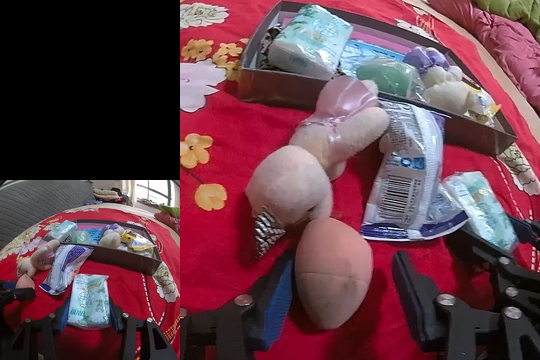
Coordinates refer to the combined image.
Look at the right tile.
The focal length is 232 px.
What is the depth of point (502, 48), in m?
0.635
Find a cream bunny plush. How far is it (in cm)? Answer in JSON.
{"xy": [311, 159], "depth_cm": 10.4}
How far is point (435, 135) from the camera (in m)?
0.148
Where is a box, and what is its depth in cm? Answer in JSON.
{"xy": [284, 88], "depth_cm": 14.7}
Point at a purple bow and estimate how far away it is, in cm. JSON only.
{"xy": [428, 58], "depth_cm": 21.0}
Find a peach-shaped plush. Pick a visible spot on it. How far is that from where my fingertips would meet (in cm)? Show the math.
Where the fingertips would meet: at (347, 255), depth ≈ 13.1 cm
Peach-shaped plush: at (333, 276), depth ≈ 9.2 cm
Ahead = object depth − fingertip depth = 9.2 − 13.1 = -3.9 cm
Right of the fingertips ≈ -0.6 cm
Down from the fingertips ≈ -0.1 cm
Distance = √(ahead² + right² + down²) = √((-3.9)² + (-0.6)² + (-0.1)²) = 3.9 cm
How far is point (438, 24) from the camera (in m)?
0.500
